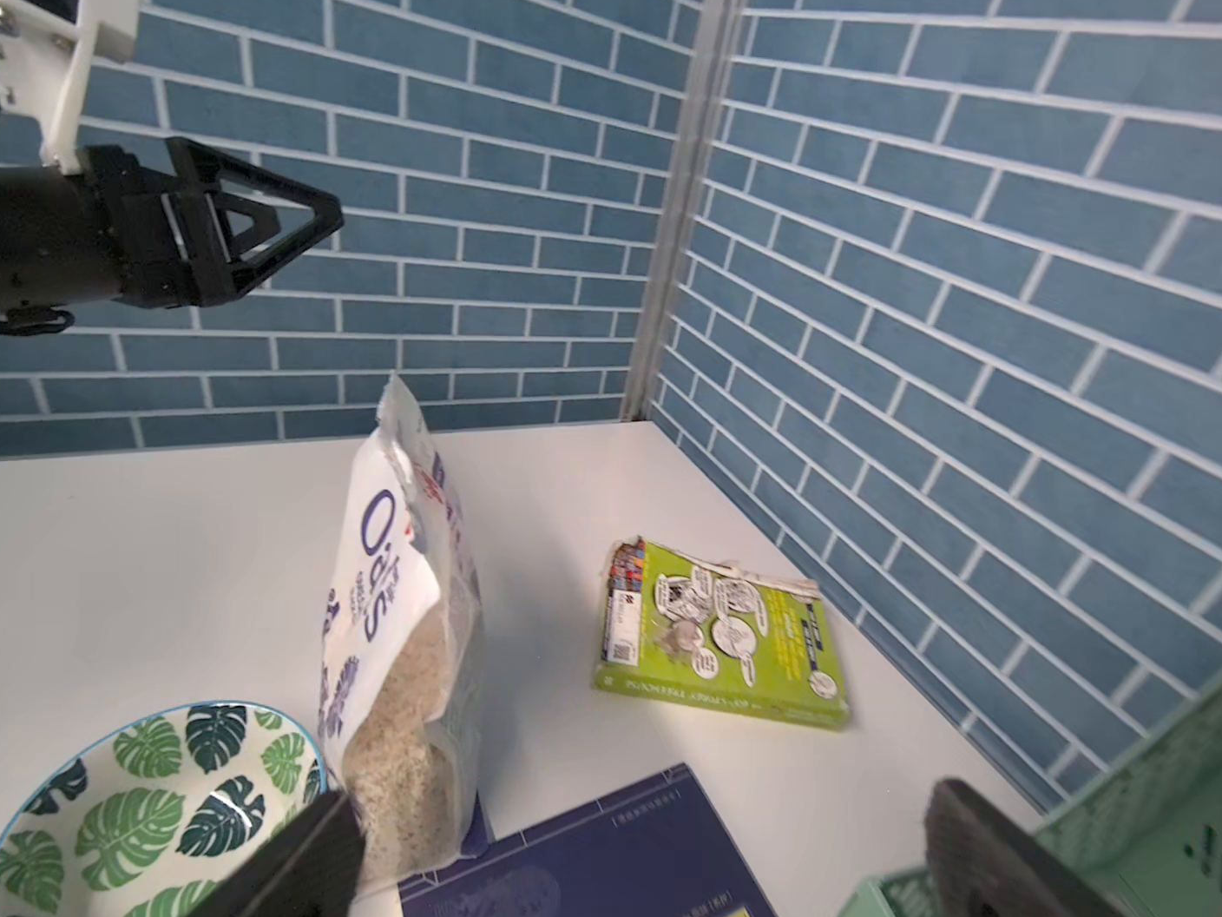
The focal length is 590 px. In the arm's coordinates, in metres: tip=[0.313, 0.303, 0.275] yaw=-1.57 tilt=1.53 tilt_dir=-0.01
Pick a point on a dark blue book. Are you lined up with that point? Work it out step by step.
Dark blue book: pixel (621, 890)
Going straight down, the gripper lands: below the picture
Offset right in the picture ≈ 0.057 m
Offset up in the picture ≈ 0.127 m
Picture right, in the arm's axes = (cos(yaw), sin(yaw)) = (cos(-1.57), sin(-1.57)) = (0.001, -1.000)
Picture up, in the arm's axes = (-sin(yaw), cos(yaw)) = (1.000, 0.001)
Move = offset right × picture right + offset up × picture up = 0.057 × (0.001, -1.000) + 0.127 × (1.000, 0.001) = (0.127, -0.057) m
Target = tip + move = (0.313, 0.303) + (0.127, -0.057) = (0.440, 0.246) m
Distance to move = √(0.127² + (-0.057)²) = 0.139 m
Lined up (within 0.02 m)? 0.139 ≥ 0.02, so no
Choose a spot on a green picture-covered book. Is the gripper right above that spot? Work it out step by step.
Green picture-covered book: pixel (714, 636)
Going straight down, the gripper lands: below the picture
Offset right in the picture ≈ 0.126 m
Offset up in the picture ≈ 0.304 m
Picture right, in the arm's axes = (cos(yaw), sin(yaw)) = (cos(-1.57), sin(-1.57)) = (0.001, -1.000)
Picture up, in the arm's axes = (-sin(yaw), cos(yaw)) = (1.000, 0.001)
Move = offset right × picture right + offset up × picture up = 0.126 × (0.001, -1.000) + 0.304 × (1.000, 0.001) = (0.304, -0.126) m
Target = tip + move = (0.313, 0.303) + (0.304, -0.126) = (0.617, 0.177) m
Distance to move = √(0.304² + (-0.126)²) = 0.329 m
Lined up (within 0.02 m)? 0.329 ≥ 0.02, so no
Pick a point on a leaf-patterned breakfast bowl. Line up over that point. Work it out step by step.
Leaf-patterned breakfast bowl: pixel (153, 814)
Going straight down, the gripper lands: below the picture
Offset right in the picture ≈ -0.194 m
Offset up in the picture ≈ 0.125 m
Picture right, in the arm's axes = (cos(yaw), sin(yaw)) = (cos(-1.57), sin(-1.57)) = (0.001, -1.000)
Picture up, in the arm's axes = (-sin(yaw), cos(yaw)) = (1.000, 0.001)
Move = offset right × picture right + offset up × picture up = -0.194 × (0.001, -1.000) + 0.125 × (1.000, 0.001) = (0.125, 0.194) m
Target = tip + move = (0.313, 0.303) + (0.125, 0.194) = (0.438, 0.497) m
Distance to move = √(0.125² + 0.194²) = 0.231 m
Lined up before the move (within 0.02 m)? 0.231 ≥ 0.02, so no
